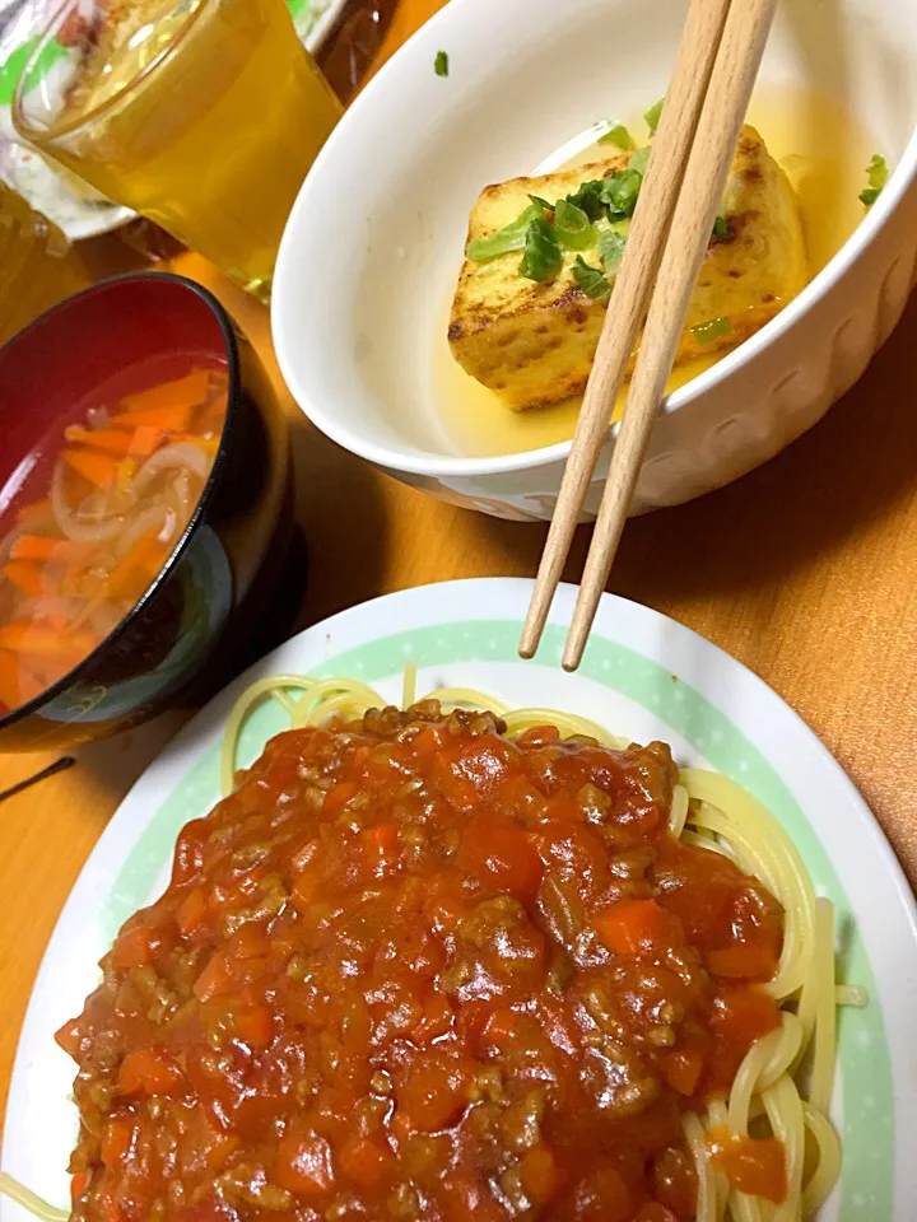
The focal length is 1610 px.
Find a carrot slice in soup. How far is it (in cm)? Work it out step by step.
Pixel: (172, 392)
Edges: (122, 406), (209, 382)
Size in pixels = √((209 - 122)² + (406 - 382)²) = 90 px
Physical size ≈ 2.2 cm
Depth = focal length · physical size / size in pixels = 1610 · 2.2 / 90 = 39.4 cm
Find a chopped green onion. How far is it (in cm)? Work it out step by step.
Pixel: (504, 237)
Edges: (473, 260), (543, 210)
Size in pixels = √((543 - 473)² + (260 - 210)²) = 86 px
Physical size ≈ 1.9 cm
Depth = focal length · physical size / size in pixels = 1610 · 1.9 / 86 = 35.6 cm
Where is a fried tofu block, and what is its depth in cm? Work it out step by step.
Pixel: (571, 321)
Edges: (448, 336), (800, 227)
Size in pixels = √((800 - 448)² + (336 - 227)²) = 368 px
Physical size ≈ 7.7 cm
Depth = focal length · physical size / size in pixels = 1610 · 7.7 / 368 = 33.7 cm
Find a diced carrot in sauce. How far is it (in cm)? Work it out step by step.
Pixel: (502, 856)
Edges: (466, 828), (538, 886)
Size in pixels = √((538 - 466)² + (886 - 828)²) = 92 px
Physical size ≈ 1.7 cm
Depth = focal length · physical size / size in pixels = 1610 · 1.7 / 92 = 29.8 cm
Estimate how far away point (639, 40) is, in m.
0.367
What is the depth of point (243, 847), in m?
0.333
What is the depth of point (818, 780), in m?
0.300
